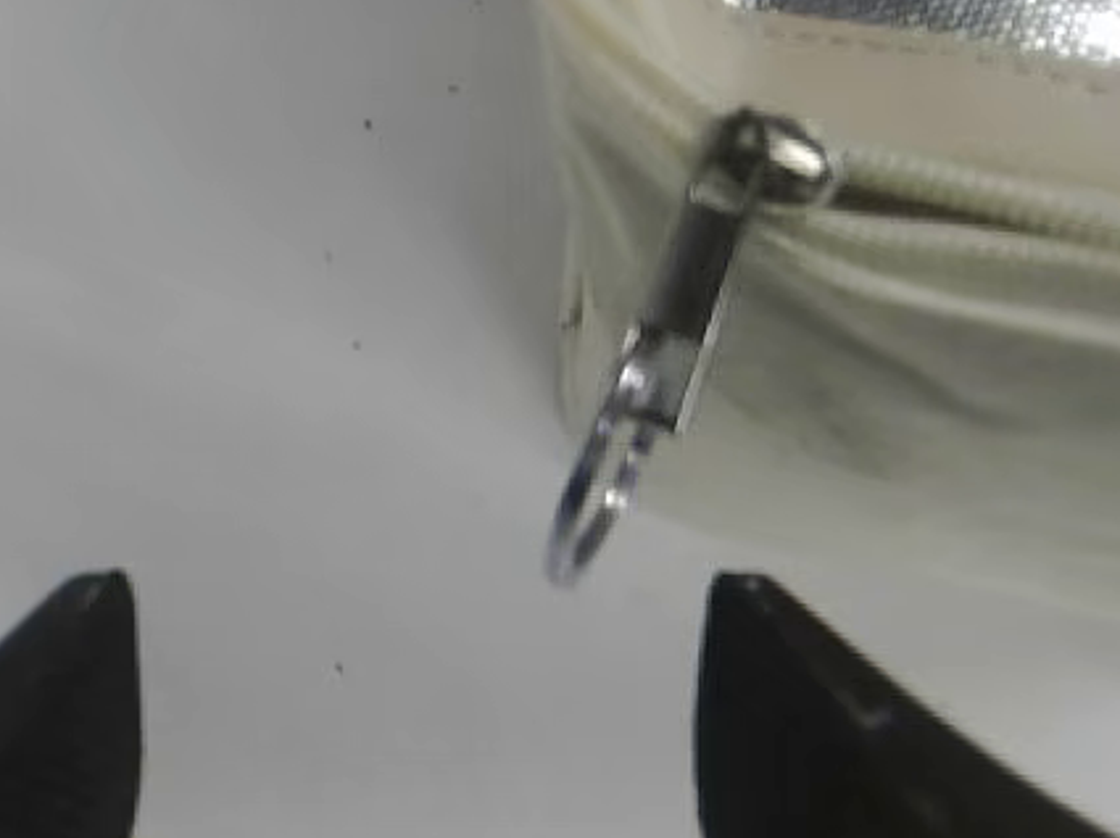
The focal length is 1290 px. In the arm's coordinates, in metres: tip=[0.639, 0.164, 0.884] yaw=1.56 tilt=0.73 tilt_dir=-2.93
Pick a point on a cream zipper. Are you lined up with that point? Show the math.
Cream zipper: pixel (1018, 206)
Spot straight below the gripper: (531, 732)
Error right in the image ≈ 0.056 m
Error up in the image ≈ 0.041 m
Image right, in the arm's axes = (cos(yaw), sin(yaw)) = (cos(1.56), sin(1.56)) = (0.011, 1.000)
Image up, in the arm's axes = (-sin(yaw), cos(yaw)) = (-1.000, 0.011)
Move = error right * image right + error up * image up = 0.056 * (0.011, 1.000) + 0.041 * (-1.000, 0.011) = (-0.040, 0.056) m
New position = tip + move = (0.639, 0.164) + (-0.040, 0.056) = (0.599, 0.220) m
Distance to move = sqrt((-0.040)^2 + 0.056^2) = 0.069 m
Lined up (within 0.02 m)? 0.069 >= 0.02, so no
